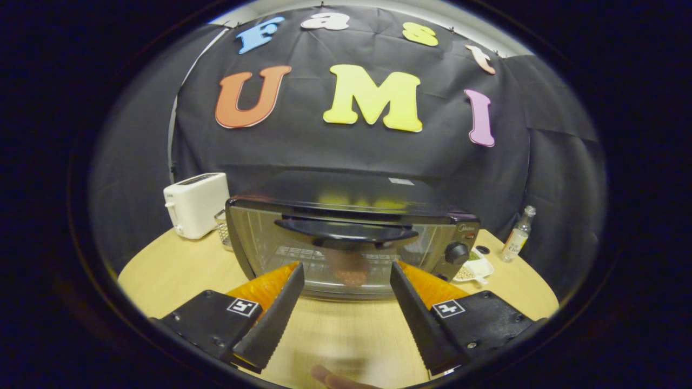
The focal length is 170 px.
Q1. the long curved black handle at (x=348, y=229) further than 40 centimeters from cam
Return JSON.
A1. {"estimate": false}

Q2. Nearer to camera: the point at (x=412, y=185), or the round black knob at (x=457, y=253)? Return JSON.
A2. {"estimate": "round black knob at (x=457, y=253)"}

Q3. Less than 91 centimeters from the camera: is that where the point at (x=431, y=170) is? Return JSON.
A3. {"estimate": true}

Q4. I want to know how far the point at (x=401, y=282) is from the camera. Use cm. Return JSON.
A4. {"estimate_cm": 10.8}

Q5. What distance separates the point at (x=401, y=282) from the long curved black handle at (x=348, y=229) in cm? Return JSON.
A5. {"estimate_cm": 8.6}

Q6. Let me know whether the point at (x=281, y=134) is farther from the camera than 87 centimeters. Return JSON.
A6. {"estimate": false}

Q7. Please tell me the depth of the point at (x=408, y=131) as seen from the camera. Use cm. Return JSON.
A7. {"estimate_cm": 54.6}

